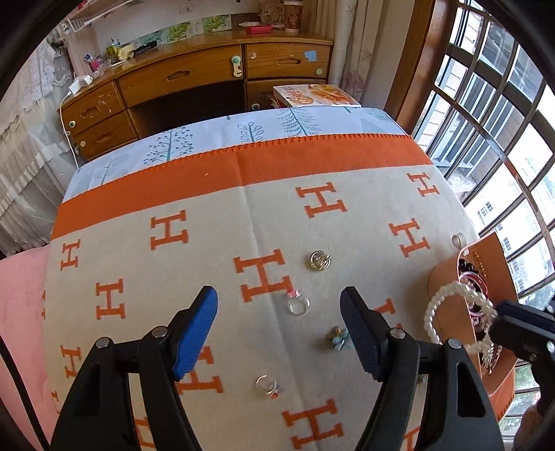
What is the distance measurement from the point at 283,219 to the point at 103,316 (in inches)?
9.06

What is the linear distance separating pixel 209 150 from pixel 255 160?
0.240ft

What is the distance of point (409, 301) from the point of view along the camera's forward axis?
0.593 ft

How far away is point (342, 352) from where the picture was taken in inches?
6.31

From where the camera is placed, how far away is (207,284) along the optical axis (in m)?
0.188

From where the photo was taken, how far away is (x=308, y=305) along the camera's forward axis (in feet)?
0.589

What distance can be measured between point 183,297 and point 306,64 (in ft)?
2.870

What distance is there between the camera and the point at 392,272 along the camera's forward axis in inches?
7.71

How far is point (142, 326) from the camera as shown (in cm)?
16.3

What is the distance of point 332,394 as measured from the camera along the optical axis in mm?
142

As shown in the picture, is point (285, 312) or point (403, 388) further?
point (285, 312)

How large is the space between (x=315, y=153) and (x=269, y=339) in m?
0.234

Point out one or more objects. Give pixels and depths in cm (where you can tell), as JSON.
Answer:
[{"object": "red stone", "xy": [267, 385], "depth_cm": 14.6}, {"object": "gold brooch", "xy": [320, 260], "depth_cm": 19.8}, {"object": "bracelet", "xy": [447, 305]}, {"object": "box", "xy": [447, 277], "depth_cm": 15.7}, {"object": "wooden desk", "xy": [207, 76], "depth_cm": 60.0}, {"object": "pink stone", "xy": [299, 305], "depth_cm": 18.1}]

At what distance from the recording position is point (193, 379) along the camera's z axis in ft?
0.476

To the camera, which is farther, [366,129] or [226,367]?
[366,129]

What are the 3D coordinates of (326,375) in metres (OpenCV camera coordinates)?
(0.043, 0.119, 0.151)

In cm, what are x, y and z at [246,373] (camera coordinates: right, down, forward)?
(-2.5, 11.5, 15.1)

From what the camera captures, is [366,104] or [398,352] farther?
[366,104]
